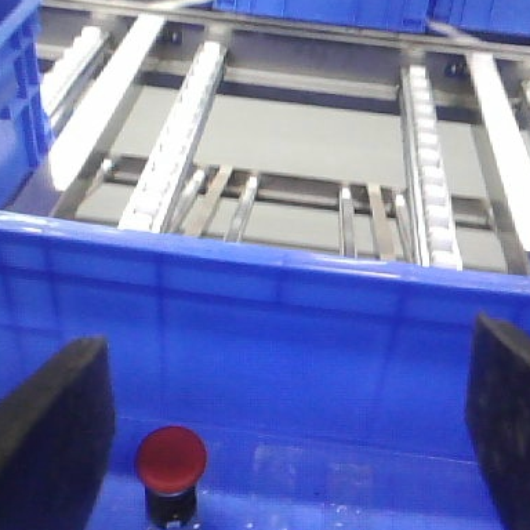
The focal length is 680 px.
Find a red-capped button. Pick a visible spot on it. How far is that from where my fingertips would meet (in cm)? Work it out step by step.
Where the fingertips would meet: at (293, 379), depth ≈ 11.7 cm
Red-capped button: at (171, 456), depth ≈ 37.1 cm
Forward = object depth - fingertip depth = 37.1 - 11.7 = 25.4 cm
Right of the fingertips ≈ -6.0 cm
Down from the fingertips ≈ 11.1 cm
Distance = √(forward² + right² + down²) = √(25.4² + (-6.0)² + 11.1²) = 28.4 cm
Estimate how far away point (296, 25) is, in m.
1.031
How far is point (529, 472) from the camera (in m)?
0.093
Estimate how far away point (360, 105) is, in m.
1.026
